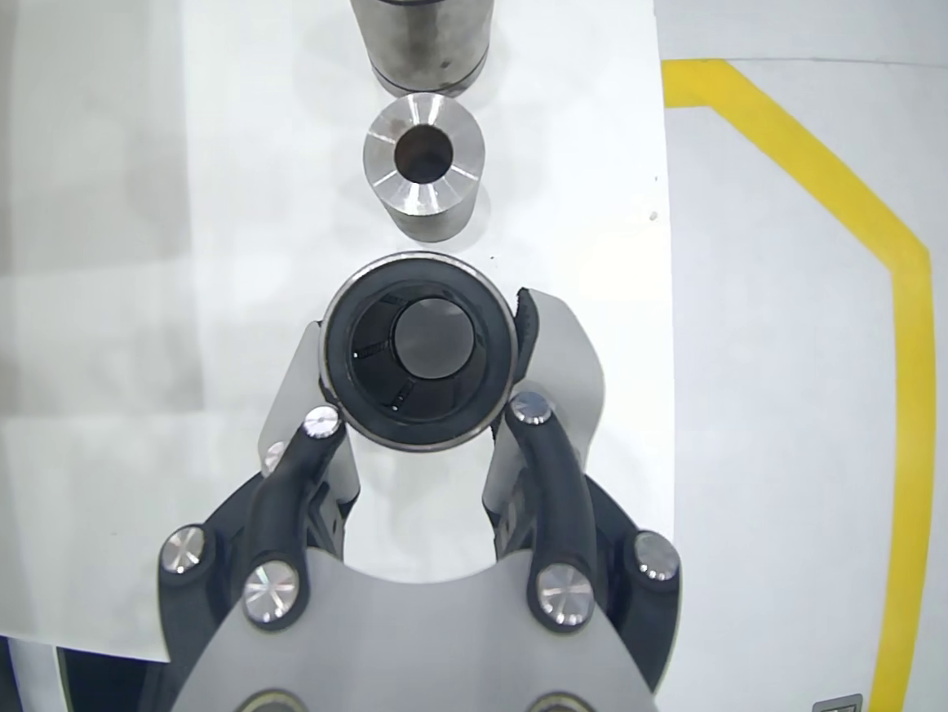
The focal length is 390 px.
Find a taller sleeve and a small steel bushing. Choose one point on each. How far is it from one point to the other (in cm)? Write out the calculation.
Taller sleeve: at (414, 15), depth ≈ 11.5 cm
Small steel bushing: at (424, 162), depth ≈ 12.0 cm
Gap across the image ≈ 4.4 cm
Depth gap = 12.0 - 11.5 = 0.5 cm
Total distance = √(gap across the image² + depth gap²) = √(4.4² + 0.5²) = 4.4 cm
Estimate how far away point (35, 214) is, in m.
0.185
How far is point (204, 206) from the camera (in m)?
0.178
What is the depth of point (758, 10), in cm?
70.3
